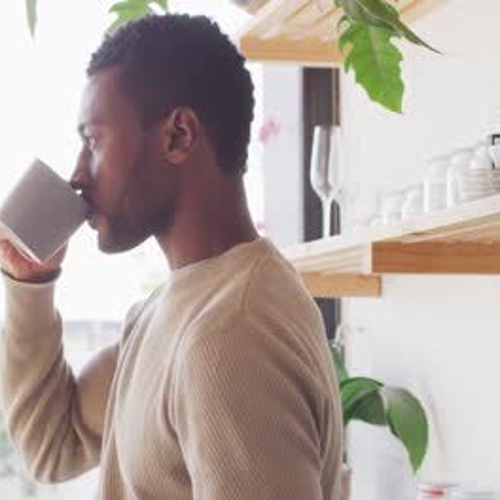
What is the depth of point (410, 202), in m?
1.592
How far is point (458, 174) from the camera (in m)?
1.415
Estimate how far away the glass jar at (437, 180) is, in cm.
151.6
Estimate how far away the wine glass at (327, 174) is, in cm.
191.9
